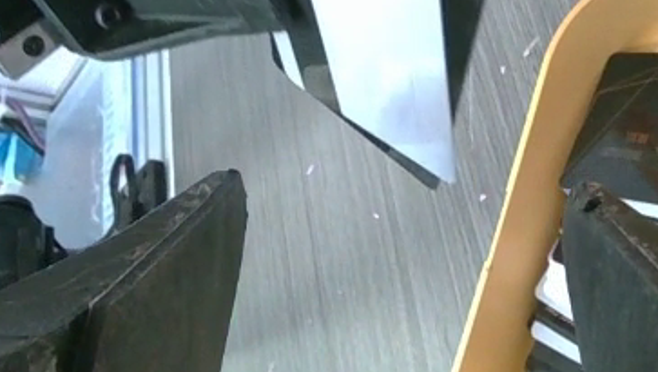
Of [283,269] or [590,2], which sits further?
[283,269]

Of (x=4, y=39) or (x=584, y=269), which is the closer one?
(x=584, y=269)

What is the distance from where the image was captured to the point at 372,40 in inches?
5.94

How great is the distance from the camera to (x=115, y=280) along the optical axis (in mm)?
97

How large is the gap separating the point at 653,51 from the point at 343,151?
200mm

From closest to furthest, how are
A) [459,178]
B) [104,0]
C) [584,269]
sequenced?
1. [584,269]
2. [104,0]
3. [459,178]

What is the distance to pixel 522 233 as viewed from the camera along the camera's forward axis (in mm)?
266

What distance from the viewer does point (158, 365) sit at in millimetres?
107

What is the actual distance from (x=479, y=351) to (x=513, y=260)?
34 mm

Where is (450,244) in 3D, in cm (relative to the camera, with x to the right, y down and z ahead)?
(5.4, 2.5, 34.5)

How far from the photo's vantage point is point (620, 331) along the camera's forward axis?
0.107 m

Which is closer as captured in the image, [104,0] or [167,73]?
[104,0]

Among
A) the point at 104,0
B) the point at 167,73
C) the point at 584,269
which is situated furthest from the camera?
the point at 167,73

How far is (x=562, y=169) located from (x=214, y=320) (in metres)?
0.167

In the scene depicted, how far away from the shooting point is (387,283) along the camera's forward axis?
379 mm

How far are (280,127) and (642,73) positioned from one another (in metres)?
0.269

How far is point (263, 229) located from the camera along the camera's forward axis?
1.584ft

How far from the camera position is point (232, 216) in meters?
0.145

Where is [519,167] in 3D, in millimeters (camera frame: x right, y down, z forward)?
(64, -6, 260)

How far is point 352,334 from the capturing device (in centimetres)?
39.6

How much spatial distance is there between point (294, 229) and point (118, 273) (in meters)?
0.354

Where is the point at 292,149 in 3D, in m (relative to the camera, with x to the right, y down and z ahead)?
(-0.020, -0.022, 0.469)

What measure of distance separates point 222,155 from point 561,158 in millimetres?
319
